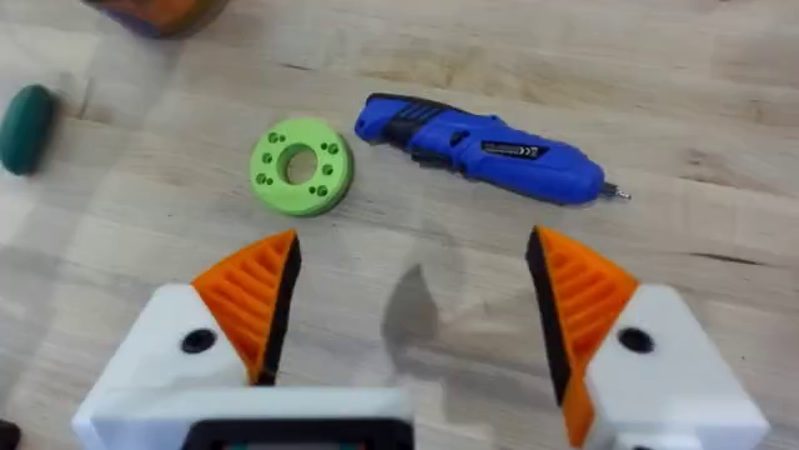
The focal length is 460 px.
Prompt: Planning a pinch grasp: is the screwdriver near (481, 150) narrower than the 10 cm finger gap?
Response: Yes.

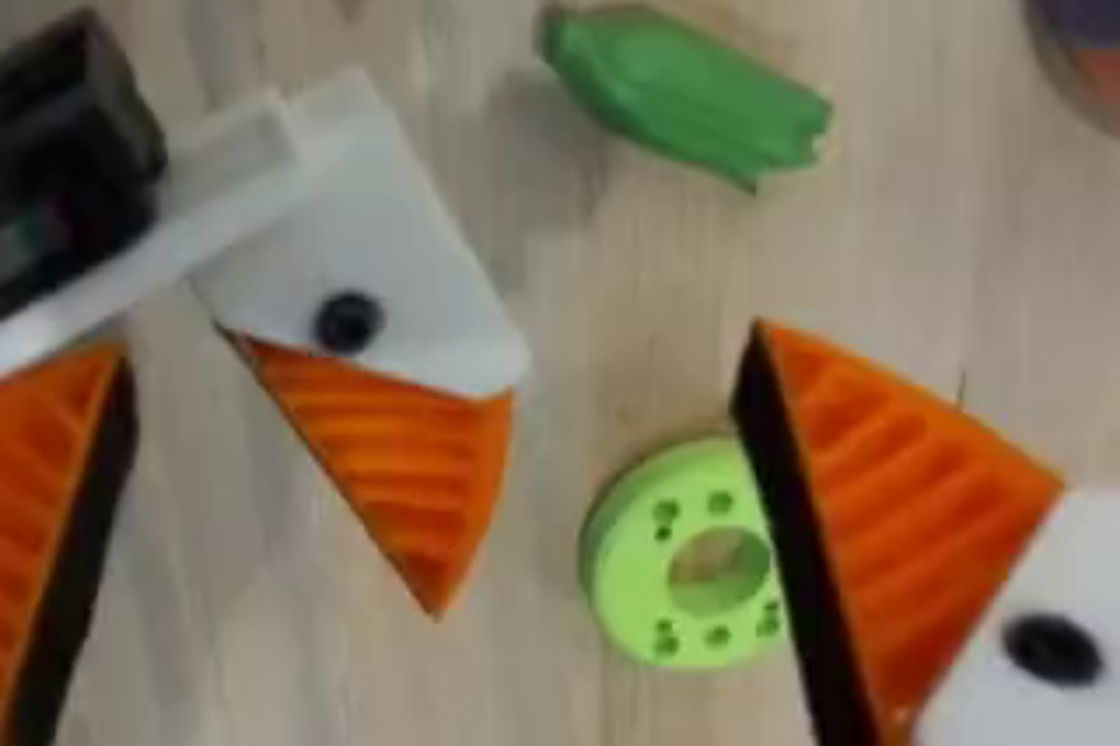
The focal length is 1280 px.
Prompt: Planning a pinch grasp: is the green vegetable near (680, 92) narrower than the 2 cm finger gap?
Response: No.

